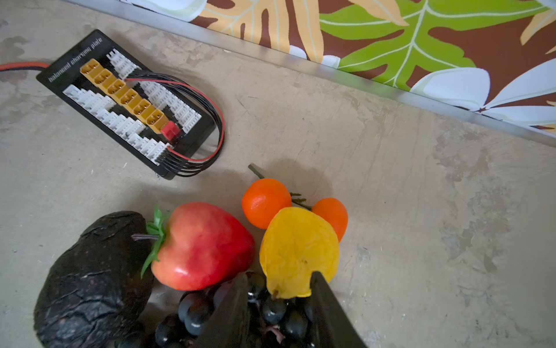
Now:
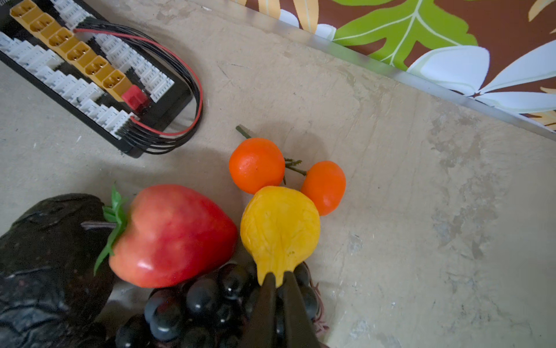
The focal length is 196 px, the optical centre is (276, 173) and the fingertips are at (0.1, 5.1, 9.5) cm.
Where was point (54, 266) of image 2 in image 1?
[113, 270]
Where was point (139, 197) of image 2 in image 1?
[175, 214]
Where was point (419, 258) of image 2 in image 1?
[428, 271]
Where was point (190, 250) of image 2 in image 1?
[216, 259]
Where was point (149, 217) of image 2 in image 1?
[184, 230]
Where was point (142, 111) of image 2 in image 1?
[175, 141]
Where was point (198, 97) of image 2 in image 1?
[221, 126]
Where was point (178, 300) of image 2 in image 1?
[206, 302]
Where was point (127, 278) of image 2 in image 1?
[166, 282]
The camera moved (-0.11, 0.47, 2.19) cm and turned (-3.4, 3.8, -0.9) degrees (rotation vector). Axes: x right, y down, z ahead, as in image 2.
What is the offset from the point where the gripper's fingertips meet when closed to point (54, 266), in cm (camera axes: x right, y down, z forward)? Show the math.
Match in image 1: (113, 270)
Lens distortion: small
With the camera's turn undone = (113, 270) rotated by (3.4, -3.8, 0.9) degrees = (93, 258)
Parallax in x = 93 − 54 = 39 px
Pixels from centre = 93 − 276 = -183 px
Depth = (focal length × move right − pixels from centre × move ahead) / parallax = (196 × (-0.11) − (-183) × 2.19) / 39 = (-21.56 − (-400.77)) / 39 = 379.21 / 39 = 9.7 cm
Right of the camera ≈ -11.1 cm
Down from the camera ≈ 4.3 cm
Offset = (right, down, depth) − fingertips = (-11.1, 4.3, 9.7) − (0.1, 5.1, 9.5) = (-11.2, -0.8, 0.2) cm
Between the fingers? no
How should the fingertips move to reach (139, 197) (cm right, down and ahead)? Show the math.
Match in image 1: (175, 214)
Lens distortion: small
With the camera's turn undone = (175, 214) rotated by (3.4, -3.8, 0.9) degrees = (159, 202)
Parallax in x = 159 − 139 = 20 px
Pixels from centre = 159 − 276 = -117 px
Depth = (focal length × move right − pixels from centre × move ahead) / parallax = (196 × (-0.11) − (-117) × 2.19) / 20 = (-21.56 − (-256.23)) / 20 = 234.67 / 20 = 11.7 cm
Right of the camera = (x − centre x) × depth / focal length = (139 − 276) × 11.7 / 196 = -8.2 cm
Down from the camera = (y − centre y) × depth / focal length = (197 − 173) × 11.7 / 196 = 1.4 cm
Offset = (right, down, depth) − fingertips = (-8.2, 1.4, 11.7) − (0.1, 5.1, 9.5) = (-8.3, -3.7, 2.2) cm
Between the fingers? no
